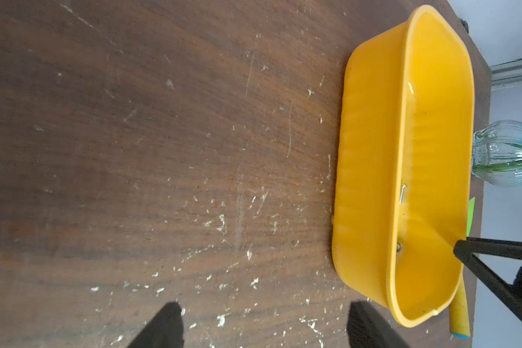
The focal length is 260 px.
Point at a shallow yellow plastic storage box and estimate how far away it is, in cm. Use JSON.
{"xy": [426, 173], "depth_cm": 30.9}
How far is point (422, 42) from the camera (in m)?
0.253
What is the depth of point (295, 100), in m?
0.214
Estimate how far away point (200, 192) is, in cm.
16.5
